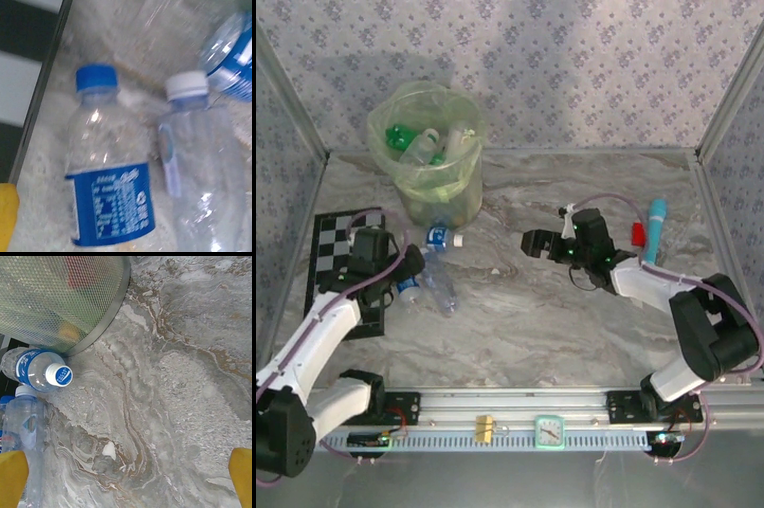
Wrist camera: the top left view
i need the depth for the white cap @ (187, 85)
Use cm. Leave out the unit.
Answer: 18.4
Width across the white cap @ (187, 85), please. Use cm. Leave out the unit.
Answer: 1.8
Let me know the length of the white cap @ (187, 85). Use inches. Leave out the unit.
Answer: 1.2
